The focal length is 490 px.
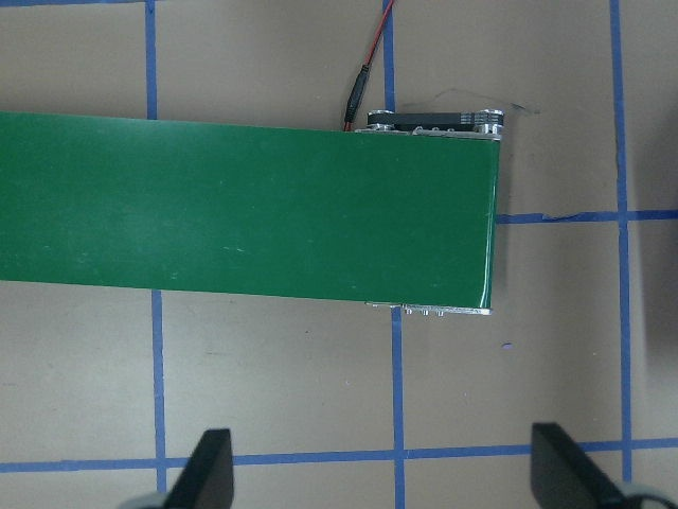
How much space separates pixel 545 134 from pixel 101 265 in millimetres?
452

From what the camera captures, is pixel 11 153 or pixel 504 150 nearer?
pixel 11 153

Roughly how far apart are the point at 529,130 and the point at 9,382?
1.959ft

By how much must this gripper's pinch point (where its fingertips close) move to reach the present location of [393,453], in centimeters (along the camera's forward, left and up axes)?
(35.1, -3.9, -15.1)

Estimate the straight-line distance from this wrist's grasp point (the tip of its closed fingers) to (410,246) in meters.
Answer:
0.289

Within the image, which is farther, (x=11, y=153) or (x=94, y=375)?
(x=94, y=375)

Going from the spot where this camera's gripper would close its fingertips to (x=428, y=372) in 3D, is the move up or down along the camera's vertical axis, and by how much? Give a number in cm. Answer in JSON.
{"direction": "down", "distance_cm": 6.7}

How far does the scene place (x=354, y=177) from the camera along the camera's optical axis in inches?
17.19

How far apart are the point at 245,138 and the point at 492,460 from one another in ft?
1.343

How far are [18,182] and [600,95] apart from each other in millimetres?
571

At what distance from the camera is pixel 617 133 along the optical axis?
0.513 m

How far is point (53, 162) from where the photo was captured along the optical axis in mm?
431

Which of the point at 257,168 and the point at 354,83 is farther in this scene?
the point at 354,83

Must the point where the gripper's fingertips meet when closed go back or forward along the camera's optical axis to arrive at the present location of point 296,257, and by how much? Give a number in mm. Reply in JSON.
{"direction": "forward", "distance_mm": 276}

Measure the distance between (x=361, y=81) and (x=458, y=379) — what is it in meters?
0.324

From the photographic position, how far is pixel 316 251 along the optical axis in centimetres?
43.6

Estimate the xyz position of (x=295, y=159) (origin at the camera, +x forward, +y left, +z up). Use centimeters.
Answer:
(43.6, 4.5, 8.2)

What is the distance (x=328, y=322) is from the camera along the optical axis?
19.98 inches

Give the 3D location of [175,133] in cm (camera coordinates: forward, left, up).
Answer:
(43.4, 15.1, 10.5)

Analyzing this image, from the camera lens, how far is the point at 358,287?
1.432 ft

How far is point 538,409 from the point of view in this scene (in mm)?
514

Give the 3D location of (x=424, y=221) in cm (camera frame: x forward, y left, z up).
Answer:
(43.8, -7.1, 2.7)

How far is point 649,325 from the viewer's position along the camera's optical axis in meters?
0.516

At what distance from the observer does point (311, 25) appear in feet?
1.654

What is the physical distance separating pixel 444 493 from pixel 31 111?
0.582 m
